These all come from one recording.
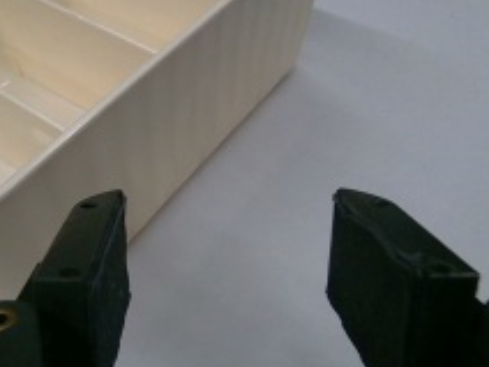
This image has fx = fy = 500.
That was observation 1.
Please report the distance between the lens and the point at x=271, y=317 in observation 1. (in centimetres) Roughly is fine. around 20 cm
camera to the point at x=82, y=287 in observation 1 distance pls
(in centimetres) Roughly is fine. around 7 cm
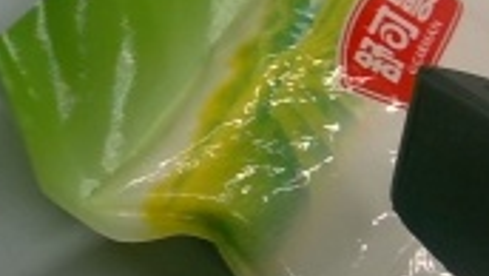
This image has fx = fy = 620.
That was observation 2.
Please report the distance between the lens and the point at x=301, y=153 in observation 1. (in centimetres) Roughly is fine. around 26 cm
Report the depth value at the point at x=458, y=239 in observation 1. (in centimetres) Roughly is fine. around 23 cm
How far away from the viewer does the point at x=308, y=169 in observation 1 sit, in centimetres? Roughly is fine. around 25 cm
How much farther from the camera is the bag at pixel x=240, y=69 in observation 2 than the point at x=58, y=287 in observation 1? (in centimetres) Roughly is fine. 5 cm
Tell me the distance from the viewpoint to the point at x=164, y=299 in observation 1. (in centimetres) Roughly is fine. around 20 cm
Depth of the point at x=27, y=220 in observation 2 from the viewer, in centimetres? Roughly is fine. around 11 cm
